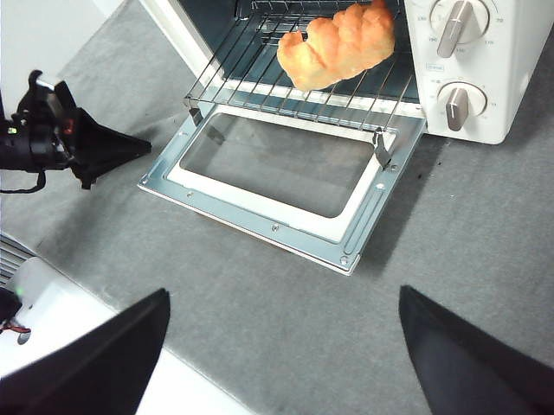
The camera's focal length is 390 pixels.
what is distance between the surface at (x=306, y=202) and the oven at (x=519, y=95)
Answer in a sentence. -> The actual distance between the surface at (x=306, y=202) and the oven at (x=519, y=95) is close to 0.212 m.
Determine whether the surface at (x=418, y=169) is located at a distance greater than 0.2 m from the camera. -> yes
between the surface at (x=436, y=17) and the oven at (x=519, y=95) which is further from camera
Answer in a sentence. -> Given the surface at (x=436, y=17) and the oven at (x=519, y=95), the farther one from the lens is the oven at (x=519, y=95).
